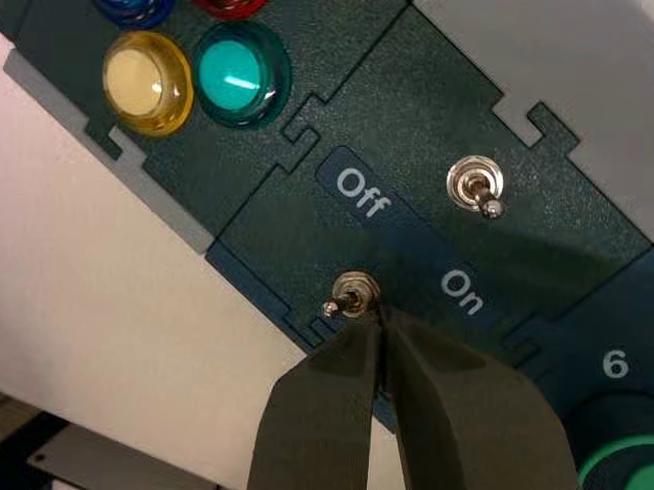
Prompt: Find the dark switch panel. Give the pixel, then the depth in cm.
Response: (404, 133), 13 centimeters

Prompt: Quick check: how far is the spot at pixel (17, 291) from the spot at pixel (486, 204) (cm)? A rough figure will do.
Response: roughly 33 centimeters

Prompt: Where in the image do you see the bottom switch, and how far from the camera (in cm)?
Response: (356, 292), 15 centimeters

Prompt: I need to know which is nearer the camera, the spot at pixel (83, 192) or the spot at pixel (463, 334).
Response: the spot at pixel (463, 334)

